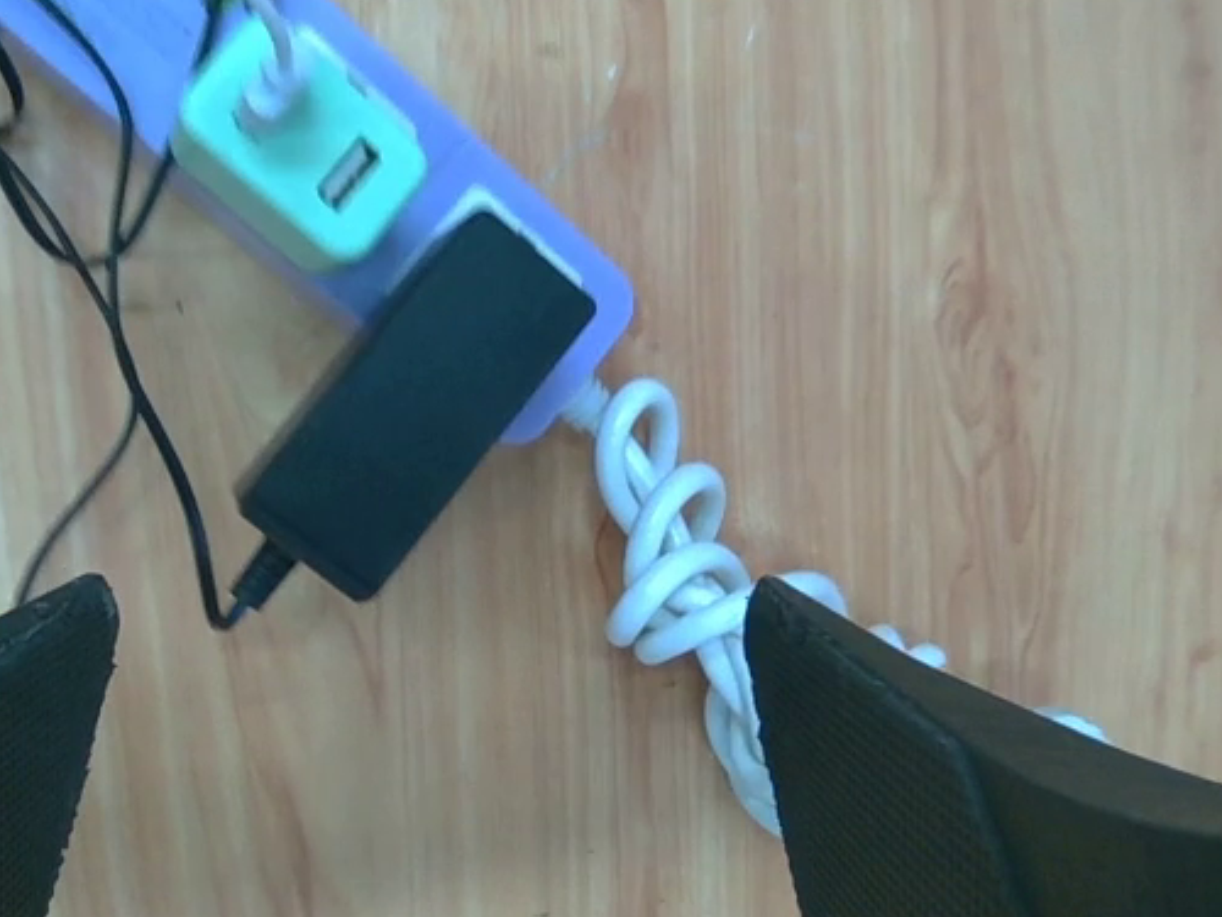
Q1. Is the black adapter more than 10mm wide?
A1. yes

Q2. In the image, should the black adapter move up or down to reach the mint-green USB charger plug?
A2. up

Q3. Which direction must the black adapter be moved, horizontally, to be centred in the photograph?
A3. right

